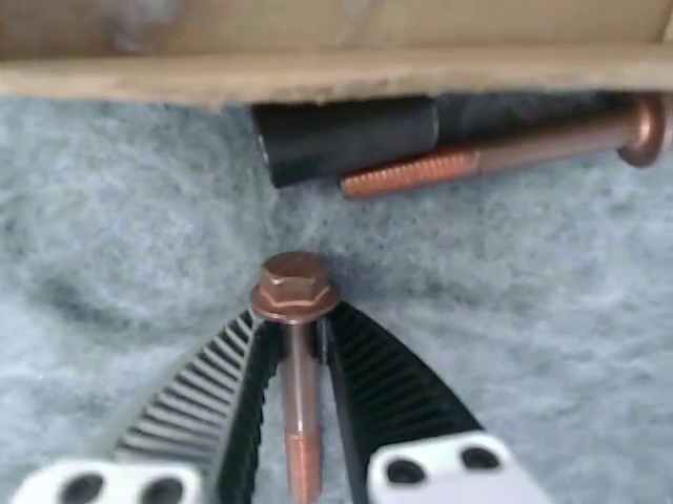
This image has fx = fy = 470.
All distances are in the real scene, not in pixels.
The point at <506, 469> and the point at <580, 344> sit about 77 mm from each other.
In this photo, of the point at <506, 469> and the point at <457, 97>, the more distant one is the point at <457, 97>.
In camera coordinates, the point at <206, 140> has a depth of 106 mm.
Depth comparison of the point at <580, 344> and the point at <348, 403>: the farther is the point at <580, 344>.
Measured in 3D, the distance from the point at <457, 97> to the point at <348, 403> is 72 mm.
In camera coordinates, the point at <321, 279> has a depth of 111 mm.
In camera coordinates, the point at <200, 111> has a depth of 104 mm.
